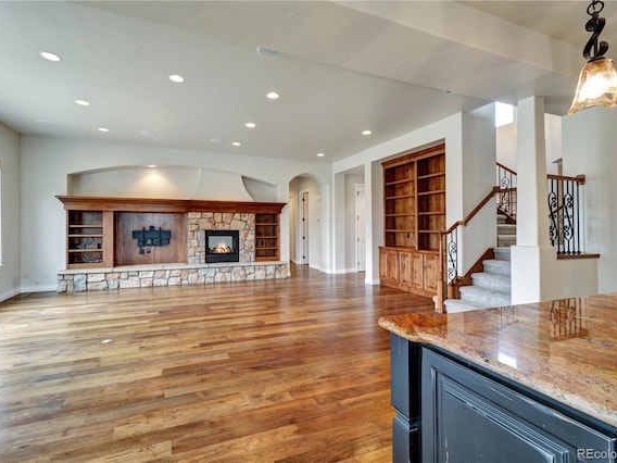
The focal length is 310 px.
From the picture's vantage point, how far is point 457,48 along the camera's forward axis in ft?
8.15

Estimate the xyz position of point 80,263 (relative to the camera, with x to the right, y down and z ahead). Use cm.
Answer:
(-477, 67, 631)

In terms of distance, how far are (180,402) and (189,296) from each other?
3.64 metres

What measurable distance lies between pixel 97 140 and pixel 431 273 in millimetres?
7088

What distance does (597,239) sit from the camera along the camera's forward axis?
157 inches

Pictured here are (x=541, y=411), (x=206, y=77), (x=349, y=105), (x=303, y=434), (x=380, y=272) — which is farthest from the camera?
(x=380, y=272)

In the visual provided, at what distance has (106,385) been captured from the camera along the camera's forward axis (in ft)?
8.04

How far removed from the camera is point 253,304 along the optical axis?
5007 mm

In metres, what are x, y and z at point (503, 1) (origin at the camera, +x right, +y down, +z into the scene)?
(1.50, -1.77, 2.42)

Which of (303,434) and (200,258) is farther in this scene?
(200,258)

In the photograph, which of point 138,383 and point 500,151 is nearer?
point 138,383

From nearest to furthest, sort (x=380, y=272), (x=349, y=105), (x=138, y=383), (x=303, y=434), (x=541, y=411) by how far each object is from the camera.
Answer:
(x=541, y=411) < (x=303, y=434) < (x=138, y=383) < (x=349, y=105) < (x=380, y=272)

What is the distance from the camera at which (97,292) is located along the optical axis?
19.3ft

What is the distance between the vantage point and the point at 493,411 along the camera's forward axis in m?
0.87

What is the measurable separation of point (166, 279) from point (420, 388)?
663cm

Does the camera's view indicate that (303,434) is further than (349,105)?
No

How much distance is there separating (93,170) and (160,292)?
3.06 metres

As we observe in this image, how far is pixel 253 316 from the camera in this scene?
4.35 meters

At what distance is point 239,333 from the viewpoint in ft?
12.0

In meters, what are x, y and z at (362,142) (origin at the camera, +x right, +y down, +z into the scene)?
(1.11, -1.84, 6.41)

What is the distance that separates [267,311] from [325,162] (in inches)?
193

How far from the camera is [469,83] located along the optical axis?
309 centimetres

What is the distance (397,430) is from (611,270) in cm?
430
